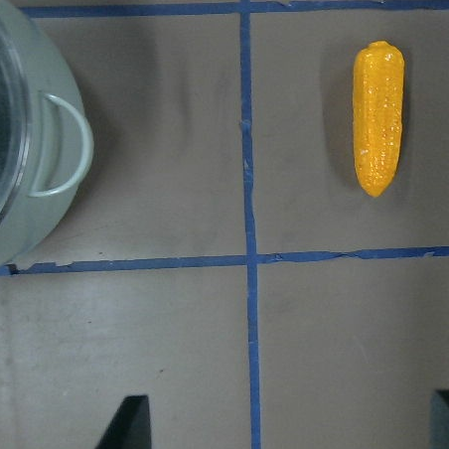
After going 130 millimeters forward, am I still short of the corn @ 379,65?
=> Yes.
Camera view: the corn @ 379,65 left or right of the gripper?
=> Right.
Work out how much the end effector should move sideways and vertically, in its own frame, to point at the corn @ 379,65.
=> Right by 98 millimeters and up by 185 millimeters.
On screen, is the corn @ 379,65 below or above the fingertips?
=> Above.
